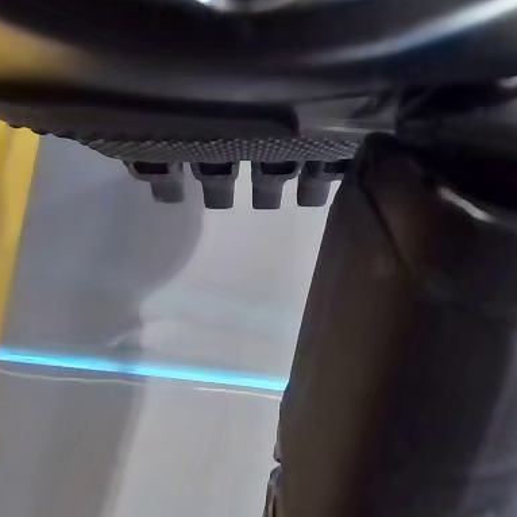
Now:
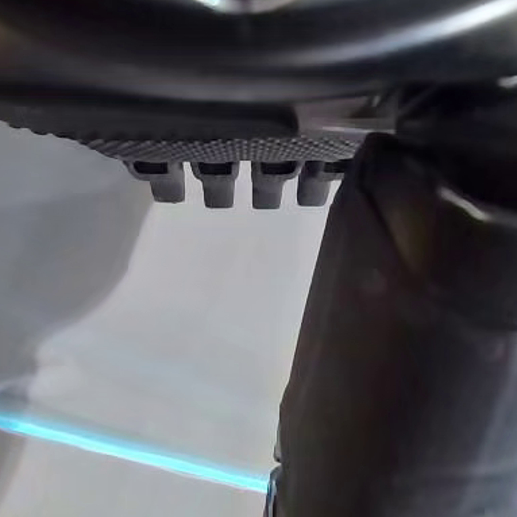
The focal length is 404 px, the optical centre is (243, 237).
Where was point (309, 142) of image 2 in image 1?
on the gripper
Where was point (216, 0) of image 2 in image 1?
moved
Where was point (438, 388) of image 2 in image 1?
on the gripper
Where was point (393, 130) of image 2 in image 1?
on the gripper
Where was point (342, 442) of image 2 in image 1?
on the gripper
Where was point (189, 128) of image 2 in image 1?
on the gripper
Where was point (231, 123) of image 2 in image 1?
on the gripper
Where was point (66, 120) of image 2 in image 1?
on the gripper
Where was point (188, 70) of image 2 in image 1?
on the gripper
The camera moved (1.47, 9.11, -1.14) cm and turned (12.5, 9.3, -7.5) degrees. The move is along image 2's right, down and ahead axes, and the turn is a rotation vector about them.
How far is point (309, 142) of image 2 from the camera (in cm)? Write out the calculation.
In image 1: it moves with the camera, so can't triangulate
Depth ≈ 7.5 cm
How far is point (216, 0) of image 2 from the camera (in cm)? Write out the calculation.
In image 1: it moved, so can't triangulate
Depth ≈ 4.7 cm
